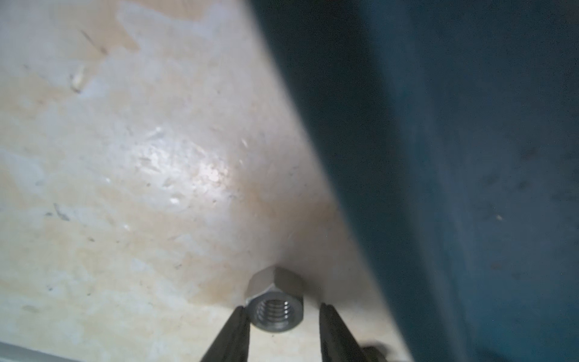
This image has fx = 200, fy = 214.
1. How wide is the silver nut where the fingers would close on it in mm? Digits only.
23
2. Guess how far the silver nut is from the lens. (Unit: mm) Digits only.
81
